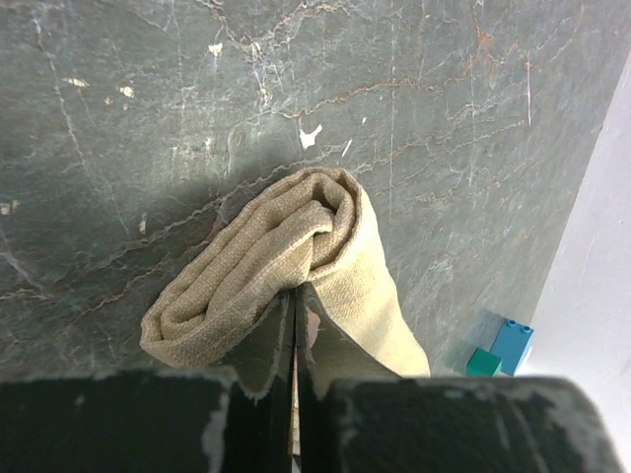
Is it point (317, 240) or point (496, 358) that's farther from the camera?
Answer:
Point (496, 358).
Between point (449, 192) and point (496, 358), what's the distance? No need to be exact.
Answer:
26 cm.
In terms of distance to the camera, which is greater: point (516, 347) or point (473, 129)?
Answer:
Point (516, 347).
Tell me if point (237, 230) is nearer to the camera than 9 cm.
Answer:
No.
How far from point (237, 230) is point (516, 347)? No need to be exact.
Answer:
46 cm.
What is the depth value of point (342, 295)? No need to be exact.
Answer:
15 cm.
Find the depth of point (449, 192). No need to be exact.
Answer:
25 cm.
